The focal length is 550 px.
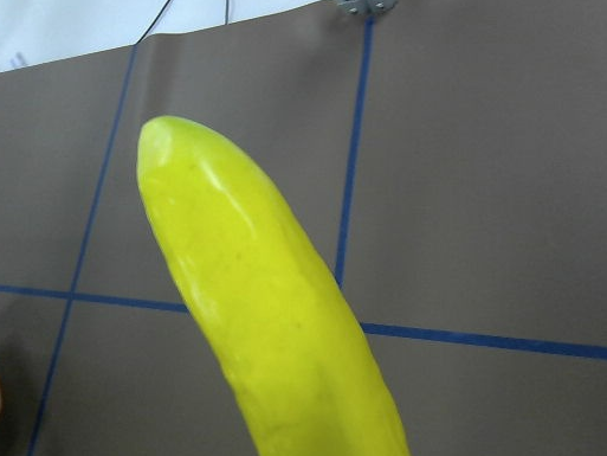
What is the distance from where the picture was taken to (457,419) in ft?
1.551

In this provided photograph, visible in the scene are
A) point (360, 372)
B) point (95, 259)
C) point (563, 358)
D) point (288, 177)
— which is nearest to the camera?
point (360, 372)

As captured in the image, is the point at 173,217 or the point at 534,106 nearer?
the point at 173,217

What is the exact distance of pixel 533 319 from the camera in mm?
469

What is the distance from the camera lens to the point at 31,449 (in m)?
0.683

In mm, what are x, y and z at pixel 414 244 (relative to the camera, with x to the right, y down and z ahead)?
(110, 16, 539)

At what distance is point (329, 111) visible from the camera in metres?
0.642

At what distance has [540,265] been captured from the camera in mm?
478

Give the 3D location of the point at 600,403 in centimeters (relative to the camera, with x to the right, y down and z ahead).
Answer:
(23.4, 13.8, 42.5)

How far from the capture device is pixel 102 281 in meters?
0.708

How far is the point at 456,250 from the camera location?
0.518 m

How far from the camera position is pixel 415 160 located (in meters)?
0.566

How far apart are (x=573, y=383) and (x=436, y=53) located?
357 millimetres

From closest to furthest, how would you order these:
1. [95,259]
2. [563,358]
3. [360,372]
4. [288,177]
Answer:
[360,372] < [563,358] < [288,177] < [95,259]

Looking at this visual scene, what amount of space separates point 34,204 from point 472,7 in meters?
0.669

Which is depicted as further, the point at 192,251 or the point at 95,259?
the point at 95,259

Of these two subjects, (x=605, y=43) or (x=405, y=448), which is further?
(x=605, y=43)

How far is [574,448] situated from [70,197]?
0.702 meters

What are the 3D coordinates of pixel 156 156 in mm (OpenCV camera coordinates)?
(-39, -19, 145)

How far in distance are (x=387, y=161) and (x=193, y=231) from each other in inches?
18.37

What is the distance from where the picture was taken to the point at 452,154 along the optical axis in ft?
1.799

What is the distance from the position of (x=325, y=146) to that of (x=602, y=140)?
0.280 m
